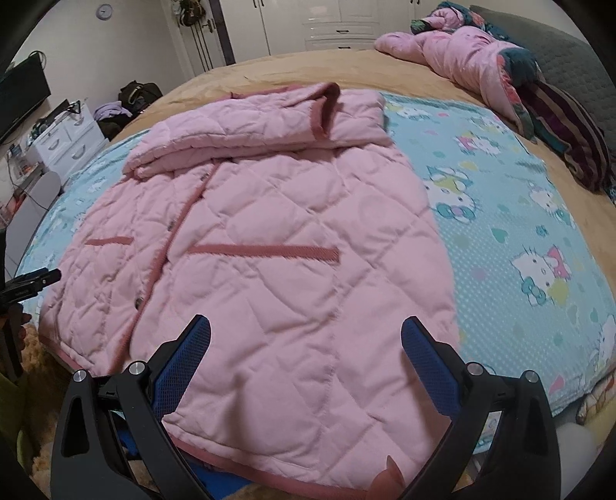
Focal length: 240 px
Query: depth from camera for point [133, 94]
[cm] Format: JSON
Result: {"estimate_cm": 135.4}
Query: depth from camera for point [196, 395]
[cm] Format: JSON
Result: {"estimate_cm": 12.6}
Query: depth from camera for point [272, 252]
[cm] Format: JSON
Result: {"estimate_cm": 18.7}
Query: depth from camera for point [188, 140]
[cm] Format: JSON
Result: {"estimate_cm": 29.3}
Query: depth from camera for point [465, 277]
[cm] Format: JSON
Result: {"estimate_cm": 18.4}
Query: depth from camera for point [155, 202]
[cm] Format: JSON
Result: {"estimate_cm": 27.6}
